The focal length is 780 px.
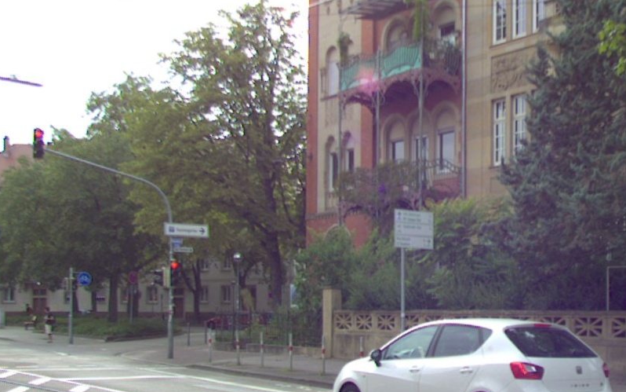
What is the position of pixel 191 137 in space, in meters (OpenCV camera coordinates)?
(-4.79, -2.24, 33.73)

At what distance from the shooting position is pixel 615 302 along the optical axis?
52.9 feet

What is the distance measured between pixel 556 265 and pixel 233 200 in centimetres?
1970

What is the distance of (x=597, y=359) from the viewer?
23.7 feet

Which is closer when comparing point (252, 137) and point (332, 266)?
point (332, 266)

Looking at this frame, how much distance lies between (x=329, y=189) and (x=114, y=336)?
1509cm

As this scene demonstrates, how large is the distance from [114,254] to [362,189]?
18420 millimetres

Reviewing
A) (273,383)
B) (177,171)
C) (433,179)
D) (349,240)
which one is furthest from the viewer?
(177,171)

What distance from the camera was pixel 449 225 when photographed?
21151 millimetres

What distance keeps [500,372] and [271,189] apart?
32.9 metres

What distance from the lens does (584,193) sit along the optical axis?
13.4m

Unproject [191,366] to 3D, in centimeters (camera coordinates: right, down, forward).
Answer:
(-340, 473, 2275)

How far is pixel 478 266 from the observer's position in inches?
767

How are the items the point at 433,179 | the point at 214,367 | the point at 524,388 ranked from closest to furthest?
the point at 524,388, the point at 214,367, the point at 433,179

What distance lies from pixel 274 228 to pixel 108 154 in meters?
12.0

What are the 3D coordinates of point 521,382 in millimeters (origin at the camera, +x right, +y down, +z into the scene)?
(2045, 1762, 7379)

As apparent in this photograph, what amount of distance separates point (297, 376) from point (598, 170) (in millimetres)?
8379

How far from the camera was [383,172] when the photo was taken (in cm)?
2738

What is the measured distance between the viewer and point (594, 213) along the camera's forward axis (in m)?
14.2

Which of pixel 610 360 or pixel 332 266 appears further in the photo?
pixel 332 266

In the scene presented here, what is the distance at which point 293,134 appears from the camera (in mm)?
39833

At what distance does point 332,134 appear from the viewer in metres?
33.1

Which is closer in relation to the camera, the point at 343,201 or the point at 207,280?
the point at 343,201
